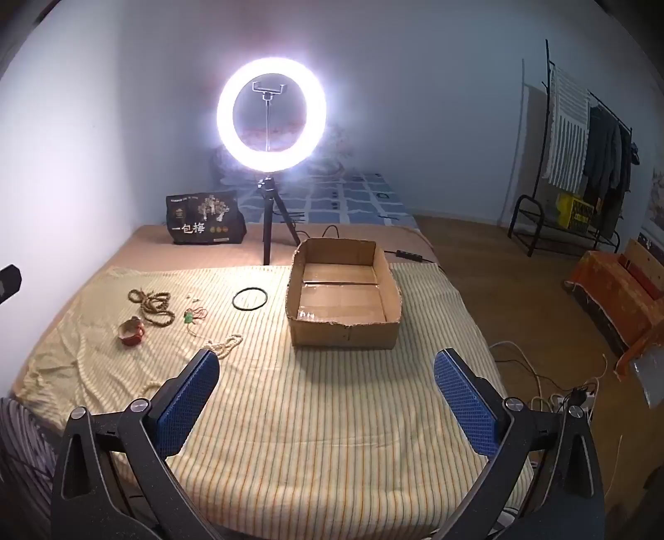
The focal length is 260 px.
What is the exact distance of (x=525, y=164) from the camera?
4.879 ft

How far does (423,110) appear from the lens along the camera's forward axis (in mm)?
1406

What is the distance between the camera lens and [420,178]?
66.92 inches

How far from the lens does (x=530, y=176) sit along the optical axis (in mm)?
1530

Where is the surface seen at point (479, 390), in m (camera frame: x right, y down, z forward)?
(0.053, 0.040, 0.071)

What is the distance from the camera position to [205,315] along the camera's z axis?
0.427m

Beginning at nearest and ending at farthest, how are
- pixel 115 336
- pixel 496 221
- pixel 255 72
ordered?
pixel 115 336
pixel 255 72
pixel 496 221

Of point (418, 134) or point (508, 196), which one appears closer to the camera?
point (418, 134)

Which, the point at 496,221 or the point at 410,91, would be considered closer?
the point at 410,91

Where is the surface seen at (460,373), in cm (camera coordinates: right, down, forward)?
(5.1, 3.7, 8.3)

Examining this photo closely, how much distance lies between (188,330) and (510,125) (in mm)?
2301

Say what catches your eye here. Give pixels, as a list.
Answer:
- clothes rack [581, 158]

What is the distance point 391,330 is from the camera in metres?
0.346

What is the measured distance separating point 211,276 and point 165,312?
0.463 ft

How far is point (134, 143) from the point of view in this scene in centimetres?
61.5

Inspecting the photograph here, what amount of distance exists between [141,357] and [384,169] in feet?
5.821

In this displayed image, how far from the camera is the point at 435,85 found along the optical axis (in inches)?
50.49

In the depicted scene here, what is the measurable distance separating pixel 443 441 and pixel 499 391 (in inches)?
5.33
